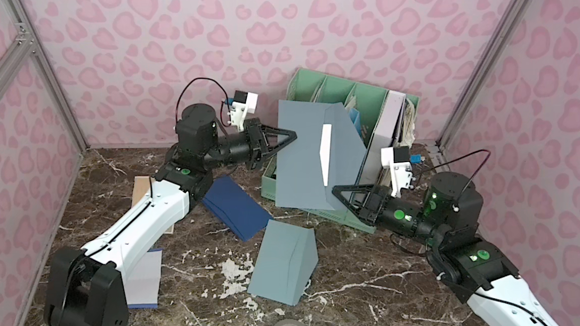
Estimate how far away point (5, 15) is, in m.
0.90
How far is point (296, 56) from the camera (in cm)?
104.4
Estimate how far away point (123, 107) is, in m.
1.16
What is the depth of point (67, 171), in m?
1.20
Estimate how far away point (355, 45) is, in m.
1.02
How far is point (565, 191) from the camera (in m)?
0.81
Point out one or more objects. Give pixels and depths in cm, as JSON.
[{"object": "clear tape roll", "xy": [294, 324], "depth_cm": 82.7}]
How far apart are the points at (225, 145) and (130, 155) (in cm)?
63.3
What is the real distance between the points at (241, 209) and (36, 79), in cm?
65.9
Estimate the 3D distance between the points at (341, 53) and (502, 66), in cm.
42.3
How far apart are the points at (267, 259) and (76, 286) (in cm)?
54.4
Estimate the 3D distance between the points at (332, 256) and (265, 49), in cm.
58.3
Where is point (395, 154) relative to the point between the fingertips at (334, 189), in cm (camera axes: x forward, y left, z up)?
-4.7, -9.4, 6.1
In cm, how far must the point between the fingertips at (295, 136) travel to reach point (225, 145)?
14.2
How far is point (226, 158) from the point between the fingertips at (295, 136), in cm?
14.5
